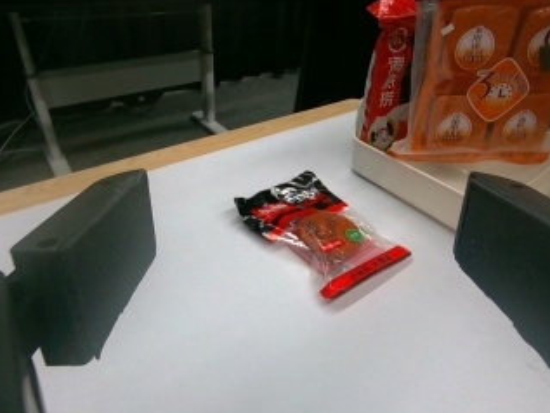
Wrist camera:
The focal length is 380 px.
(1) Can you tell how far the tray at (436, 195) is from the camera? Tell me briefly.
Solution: The depth is 39.5 cm.
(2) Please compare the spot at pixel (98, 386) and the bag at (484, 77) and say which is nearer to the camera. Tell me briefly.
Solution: The spot at pixel (98, 386) is nearer the lens.
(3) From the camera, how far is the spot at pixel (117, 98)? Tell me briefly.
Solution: 212.0 cm from the camera.
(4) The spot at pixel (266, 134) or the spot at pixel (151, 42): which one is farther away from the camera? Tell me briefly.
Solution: The spot at pixel (151, 42) is the farther one.
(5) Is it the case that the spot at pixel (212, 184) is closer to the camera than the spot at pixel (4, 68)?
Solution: Yes
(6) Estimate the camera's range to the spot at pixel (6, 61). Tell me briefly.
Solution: Around 174.5 cm.
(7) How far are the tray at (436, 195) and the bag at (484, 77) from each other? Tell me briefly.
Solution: 12.2 cm or so.
